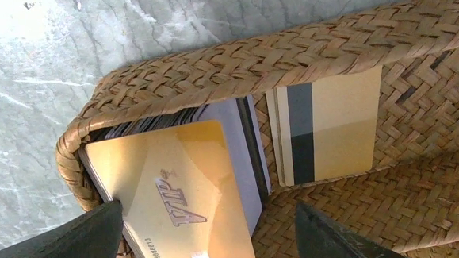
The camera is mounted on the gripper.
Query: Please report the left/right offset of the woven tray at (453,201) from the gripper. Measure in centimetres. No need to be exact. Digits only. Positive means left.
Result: -13
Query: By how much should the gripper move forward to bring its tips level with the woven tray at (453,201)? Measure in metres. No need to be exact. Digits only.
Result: 0.02
